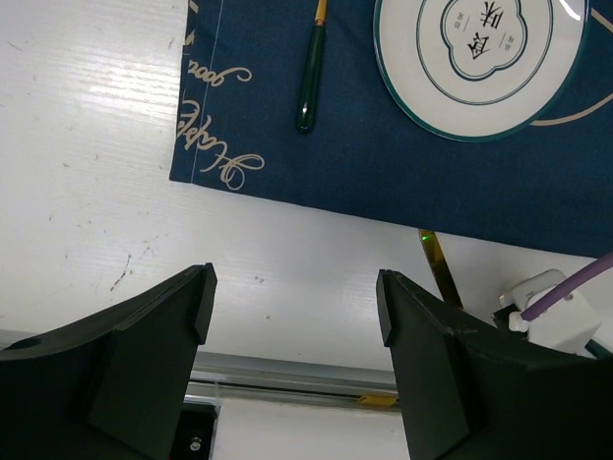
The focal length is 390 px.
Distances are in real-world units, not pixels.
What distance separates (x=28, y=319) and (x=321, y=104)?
0.328 metres

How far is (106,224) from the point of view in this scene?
1.101 ft

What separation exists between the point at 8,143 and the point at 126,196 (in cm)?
9.8

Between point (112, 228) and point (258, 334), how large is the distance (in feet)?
0.542

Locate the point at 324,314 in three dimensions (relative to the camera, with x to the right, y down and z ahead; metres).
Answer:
(0.017, 0.082, 0.378)

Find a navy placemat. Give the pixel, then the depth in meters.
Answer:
(337, 161), 0.337 meters

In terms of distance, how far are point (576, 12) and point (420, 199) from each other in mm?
199

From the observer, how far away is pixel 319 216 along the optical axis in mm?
351

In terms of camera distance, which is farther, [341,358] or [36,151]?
[341,358]

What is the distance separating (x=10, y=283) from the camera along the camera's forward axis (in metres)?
0.341

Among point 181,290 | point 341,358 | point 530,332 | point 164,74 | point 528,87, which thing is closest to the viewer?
point 181,290

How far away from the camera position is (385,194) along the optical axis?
349 mm

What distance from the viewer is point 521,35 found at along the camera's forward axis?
1.059ft

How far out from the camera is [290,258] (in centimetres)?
36.0

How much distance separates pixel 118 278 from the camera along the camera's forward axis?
349 mm

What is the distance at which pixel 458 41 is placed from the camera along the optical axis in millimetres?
319

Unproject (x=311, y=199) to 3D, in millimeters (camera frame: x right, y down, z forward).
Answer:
(4, -27, 343)

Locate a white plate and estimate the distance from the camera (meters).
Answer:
(481, 102), 0.333 meters

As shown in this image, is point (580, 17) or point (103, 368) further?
point (580, 17)
